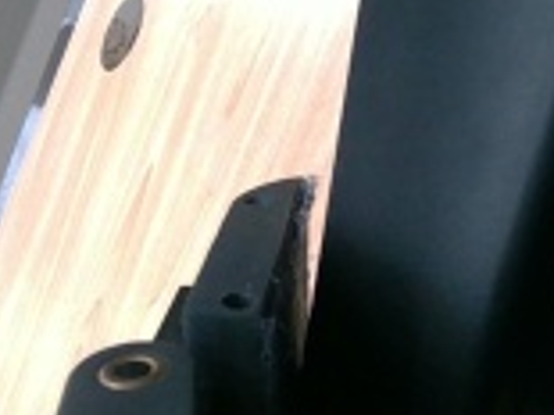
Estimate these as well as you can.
nearer the camera, the surface at (226, 116) or the surface at (1, 370) ... surface at (226, 116)
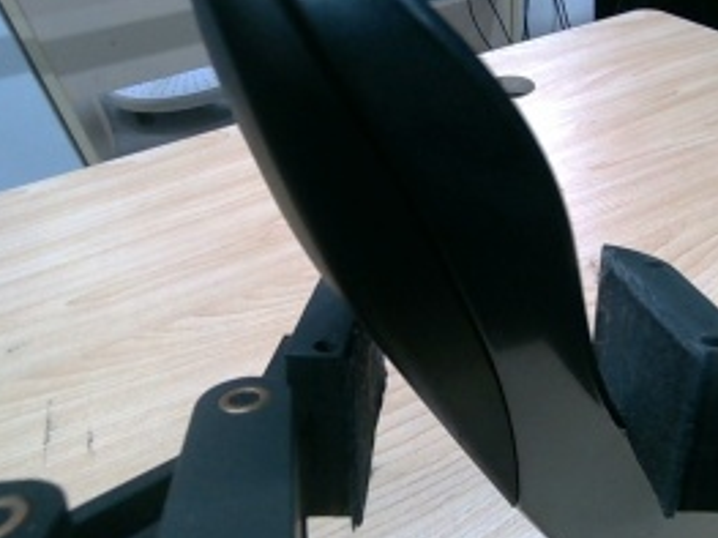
nearer the camera, the surface at (39, 107) or the surface at (162, 135) ... surface at (39, 107)
